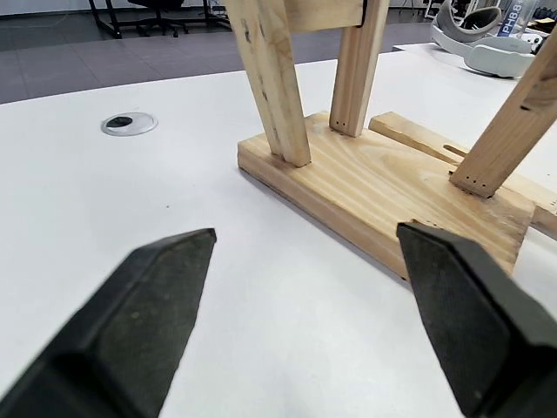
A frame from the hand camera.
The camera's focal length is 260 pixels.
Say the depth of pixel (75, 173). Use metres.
About 0.248 meters.
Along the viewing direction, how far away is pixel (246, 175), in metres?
About 0.273 meters.
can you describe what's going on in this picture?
a gripper with two dark, angled fingers is reaching over a white tabletop. in front of it is a light wooden stand with slanted legs fixed to a flat base, and a googly eye lies on the table off to the left. a grey and white gadget sits near the back, with a dark tiled floor and the base of an office chair behind the table.
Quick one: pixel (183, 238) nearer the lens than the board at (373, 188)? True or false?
True.
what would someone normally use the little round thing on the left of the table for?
it's a googly eye, normally stuck onto crafts or toys to give them a funny face.
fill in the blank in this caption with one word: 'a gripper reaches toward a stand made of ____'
wood
